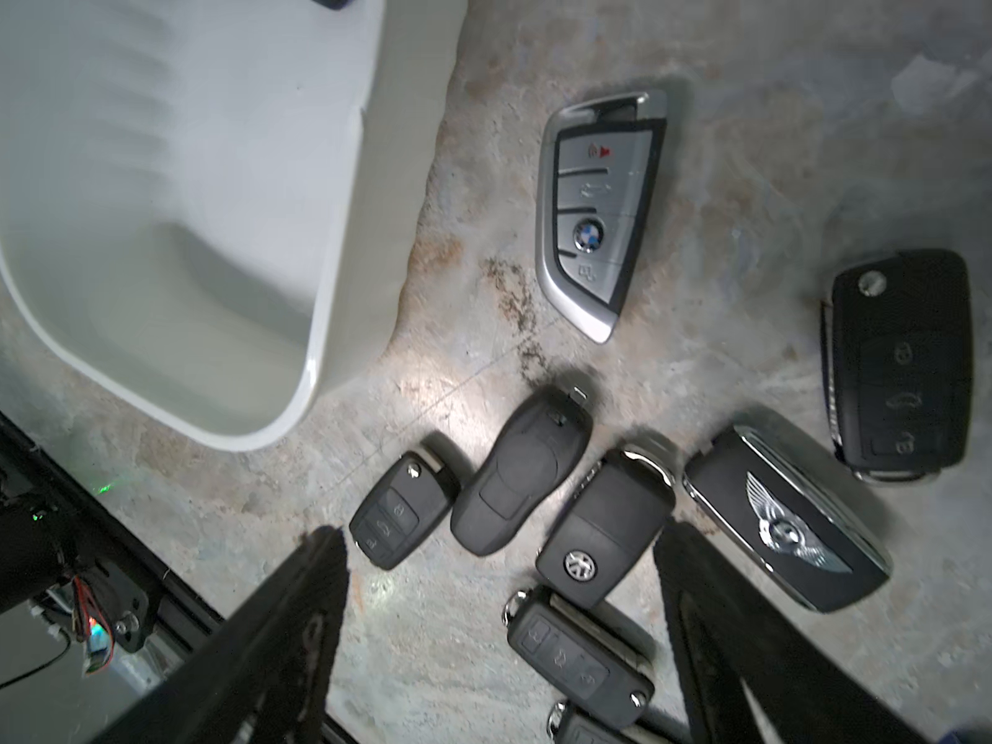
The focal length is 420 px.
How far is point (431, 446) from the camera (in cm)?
19.3
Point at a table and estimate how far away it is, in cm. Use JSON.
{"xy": [727, 162], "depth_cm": 14.4}
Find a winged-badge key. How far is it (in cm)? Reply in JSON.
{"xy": [785, 521], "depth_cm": 14.0}
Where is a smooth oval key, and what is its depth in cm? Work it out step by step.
Pixel: (519, 479)
Edge pixels: (493, 446), (554, 490)
Size in the image = √((554 - 493)² + (490 - 446)²) = 75 px
Real size ≈ 2.8 cm
Distance = focal length × real size / size in the image = 420 × 2.8 / 75 = 15.7 cm
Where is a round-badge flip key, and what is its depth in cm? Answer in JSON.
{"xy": [599, 535], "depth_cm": 16.1}
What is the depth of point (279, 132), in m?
0.193
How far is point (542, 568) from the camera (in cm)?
17.2
